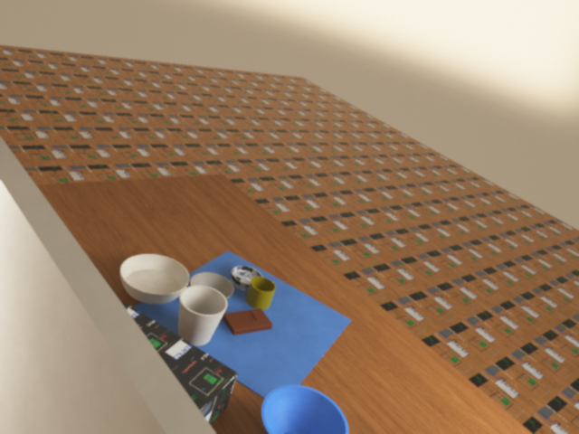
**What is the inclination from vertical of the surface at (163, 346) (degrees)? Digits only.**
90

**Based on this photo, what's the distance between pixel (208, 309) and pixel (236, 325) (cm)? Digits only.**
7

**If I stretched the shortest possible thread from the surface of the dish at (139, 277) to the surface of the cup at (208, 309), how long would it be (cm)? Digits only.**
5

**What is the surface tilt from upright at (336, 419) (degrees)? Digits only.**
30

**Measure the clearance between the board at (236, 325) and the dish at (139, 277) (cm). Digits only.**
9

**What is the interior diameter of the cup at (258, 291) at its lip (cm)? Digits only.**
5

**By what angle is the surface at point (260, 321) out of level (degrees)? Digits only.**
0

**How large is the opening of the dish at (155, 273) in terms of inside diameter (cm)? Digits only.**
13

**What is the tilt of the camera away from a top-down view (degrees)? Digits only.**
64

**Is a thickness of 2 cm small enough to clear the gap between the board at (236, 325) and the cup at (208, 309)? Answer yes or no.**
Yes.

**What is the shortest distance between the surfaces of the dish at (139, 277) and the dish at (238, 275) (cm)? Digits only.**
11

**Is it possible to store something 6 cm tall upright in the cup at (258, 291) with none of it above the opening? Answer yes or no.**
No.

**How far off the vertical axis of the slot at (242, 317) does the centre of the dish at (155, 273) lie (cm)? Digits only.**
19

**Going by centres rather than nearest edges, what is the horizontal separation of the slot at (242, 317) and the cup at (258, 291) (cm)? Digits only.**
9

